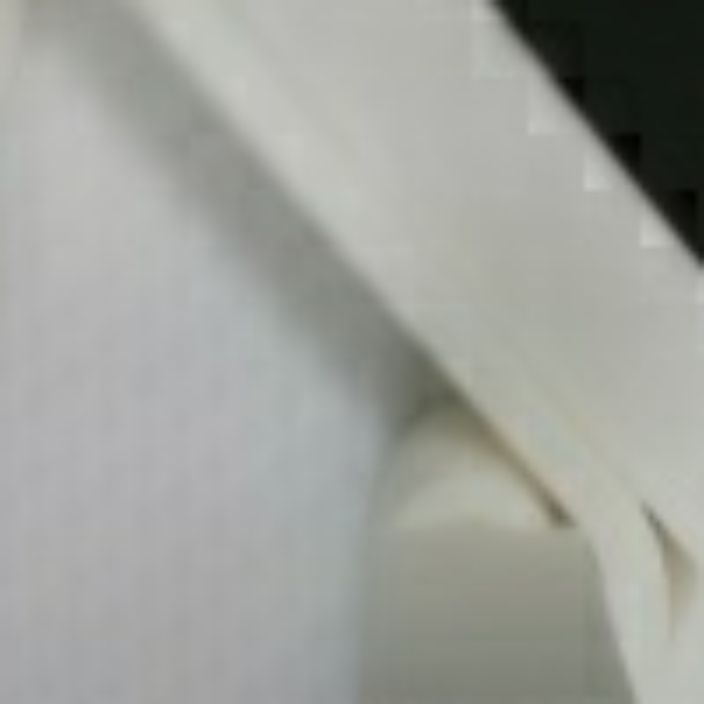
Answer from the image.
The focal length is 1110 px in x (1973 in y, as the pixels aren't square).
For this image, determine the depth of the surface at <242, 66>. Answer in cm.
15.7 centimeters

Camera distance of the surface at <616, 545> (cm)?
15.9 centimeters

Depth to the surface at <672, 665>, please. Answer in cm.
16.2 centimeters

